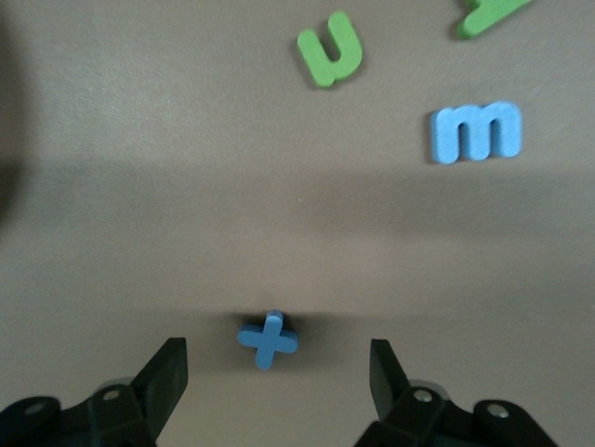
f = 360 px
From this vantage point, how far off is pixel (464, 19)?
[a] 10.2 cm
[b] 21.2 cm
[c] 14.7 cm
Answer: [c] 14.7 cm
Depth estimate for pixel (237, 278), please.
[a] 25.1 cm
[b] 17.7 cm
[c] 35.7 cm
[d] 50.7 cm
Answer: [b] 17.7 cm
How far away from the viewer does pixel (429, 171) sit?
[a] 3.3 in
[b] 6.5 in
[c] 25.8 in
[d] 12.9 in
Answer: [b] 6.5 in
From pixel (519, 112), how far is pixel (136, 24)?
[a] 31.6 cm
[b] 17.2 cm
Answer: [b] 17.2 cm
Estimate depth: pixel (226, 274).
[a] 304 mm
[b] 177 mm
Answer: [b] 177 mm
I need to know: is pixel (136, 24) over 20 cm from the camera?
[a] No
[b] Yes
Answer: [a] No
